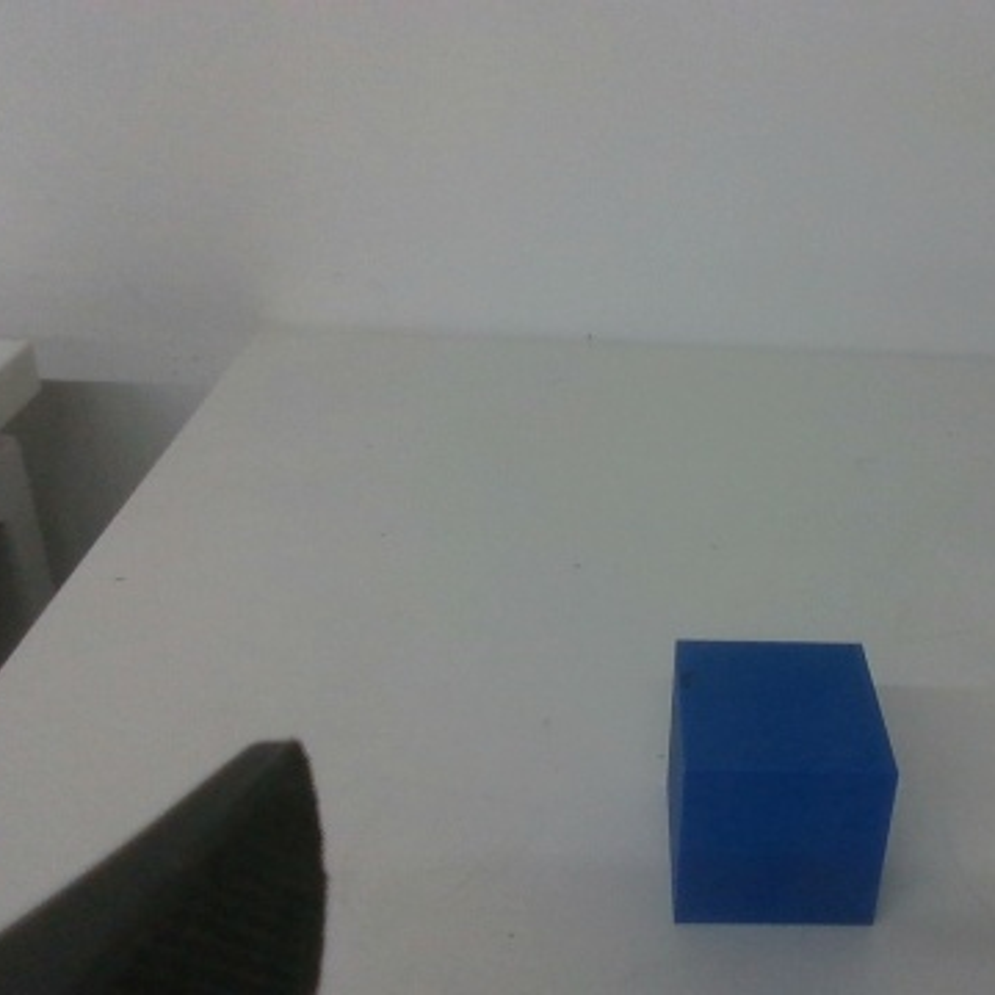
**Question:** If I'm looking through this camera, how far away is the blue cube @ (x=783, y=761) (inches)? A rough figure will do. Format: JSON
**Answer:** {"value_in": 11}

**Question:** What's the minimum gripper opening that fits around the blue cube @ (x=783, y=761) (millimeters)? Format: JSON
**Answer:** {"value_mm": 52}

